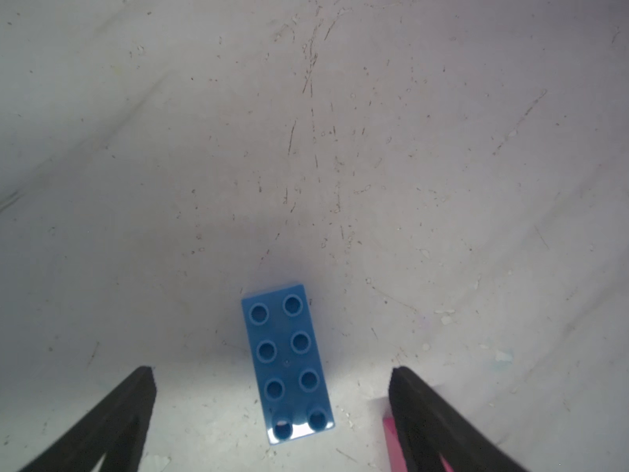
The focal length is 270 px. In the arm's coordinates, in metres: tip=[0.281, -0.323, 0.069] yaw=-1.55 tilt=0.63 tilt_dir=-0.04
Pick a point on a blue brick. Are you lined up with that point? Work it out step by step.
Blue brick: pixel (287, 364)
Spot straight below the gripper: (273, 359)
Offset right in the picture ≈ 0.007 m
Offset up in the picture ≈ -0.002 m
Picture right, in the arm's axes = (cos(yaw), sin(yaw)) = (cos(-1.55), sin(-1.55)) = (0.021, -1.000)
Picture up, in the arm's axes = (-sin(yaw), cos(yaw)) = (1.000, 0.021)
Move = offset right × picture right + offset up × picture up = 0.007 × (0.021, -1.000) + (-0.002) × (1.000, 0.021) = (-0.002, -0.007) m
Target = tip + move = (0.281, -0.323) + (-0.002, -0.007) = (0.279, -0.330) m
Distance to move = √((-0.002)² + (-0.007)²) = 0.007 m
Lined up (within 0.02 m)? 0.007 < 0.02, so yes
